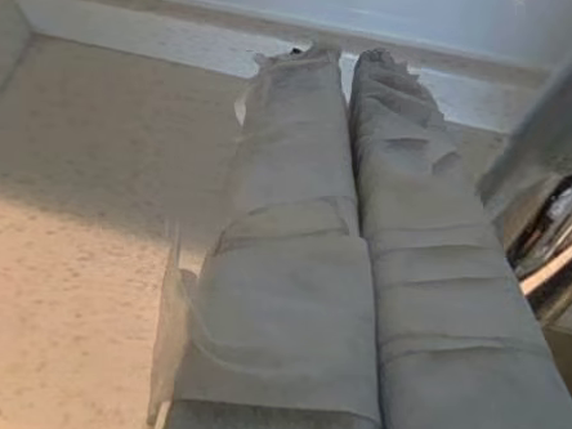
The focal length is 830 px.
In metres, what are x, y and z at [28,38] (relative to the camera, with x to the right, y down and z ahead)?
(-0.148, -0.102, 0.463)

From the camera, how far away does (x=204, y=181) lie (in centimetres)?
43.4

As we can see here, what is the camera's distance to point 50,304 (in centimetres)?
41.3

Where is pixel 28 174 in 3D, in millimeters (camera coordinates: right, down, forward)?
(-139, -22, 443)

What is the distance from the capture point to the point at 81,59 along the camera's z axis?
0.470 meters

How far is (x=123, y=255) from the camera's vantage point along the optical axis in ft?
1.378

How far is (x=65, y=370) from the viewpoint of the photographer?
1.311ft

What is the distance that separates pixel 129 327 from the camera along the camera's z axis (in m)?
0.405

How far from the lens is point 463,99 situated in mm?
414

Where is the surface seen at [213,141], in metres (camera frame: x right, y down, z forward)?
(-0.040, -0.040, 0.444)

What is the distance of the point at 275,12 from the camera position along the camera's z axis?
41.1 cm

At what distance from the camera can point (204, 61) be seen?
1.492 feet
